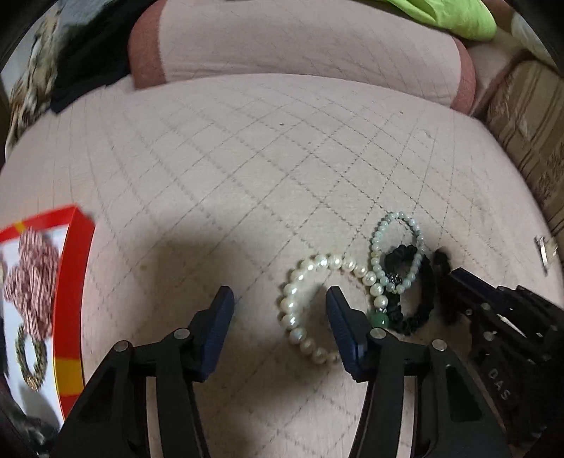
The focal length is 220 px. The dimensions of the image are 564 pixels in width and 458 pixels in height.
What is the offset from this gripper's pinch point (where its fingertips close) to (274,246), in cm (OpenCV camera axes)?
(-0.4, -2.9, 0.3)

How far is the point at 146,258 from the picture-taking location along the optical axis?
0.122 m

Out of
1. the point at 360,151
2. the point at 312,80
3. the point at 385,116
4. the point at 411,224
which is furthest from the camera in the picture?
the point at 312,80

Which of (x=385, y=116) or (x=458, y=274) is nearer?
(x=458, y=274)

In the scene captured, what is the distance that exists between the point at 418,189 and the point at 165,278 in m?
0.213

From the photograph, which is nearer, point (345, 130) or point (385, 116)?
point (345, 130)

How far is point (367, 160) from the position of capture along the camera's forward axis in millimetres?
176

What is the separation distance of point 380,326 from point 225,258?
0.337 ft

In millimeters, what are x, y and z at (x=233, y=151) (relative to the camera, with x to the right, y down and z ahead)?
(-40, -72, 170)

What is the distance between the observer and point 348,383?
97mm

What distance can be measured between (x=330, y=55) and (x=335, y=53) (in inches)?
0.43

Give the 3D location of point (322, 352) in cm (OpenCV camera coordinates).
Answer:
(2.3, 6.4, 10.6)

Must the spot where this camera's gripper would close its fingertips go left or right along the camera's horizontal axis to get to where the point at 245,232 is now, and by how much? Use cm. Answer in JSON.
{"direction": "left", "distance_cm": 2.2}

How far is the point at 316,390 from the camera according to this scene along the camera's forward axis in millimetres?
95

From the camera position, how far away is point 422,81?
0.283m

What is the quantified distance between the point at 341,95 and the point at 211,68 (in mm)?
230

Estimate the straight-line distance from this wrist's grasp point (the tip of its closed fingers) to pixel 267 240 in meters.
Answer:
0.033

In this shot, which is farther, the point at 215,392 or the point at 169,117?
the point at 169,117

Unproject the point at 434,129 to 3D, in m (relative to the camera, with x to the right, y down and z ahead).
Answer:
(0.224, -0.156, 0.228)

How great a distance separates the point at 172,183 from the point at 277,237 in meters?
0.094

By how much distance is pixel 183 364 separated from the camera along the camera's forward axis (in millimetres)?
61

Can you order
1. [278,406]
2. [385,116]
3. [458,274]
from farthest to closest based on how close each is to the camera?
[385,116] > [458,274] > [278,406]

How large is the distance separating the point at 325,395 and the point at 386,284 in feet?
0.254

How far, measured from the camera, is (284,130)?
0.187m

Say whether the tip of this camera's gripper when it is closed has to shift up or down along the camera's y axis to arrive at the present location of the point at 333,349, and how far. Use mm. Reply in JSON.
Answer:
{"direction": "down", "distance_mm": 29}

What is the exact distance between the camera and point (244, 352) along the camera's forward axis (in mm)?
103

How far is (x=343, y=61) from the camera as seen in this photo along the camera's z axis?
0.907ft
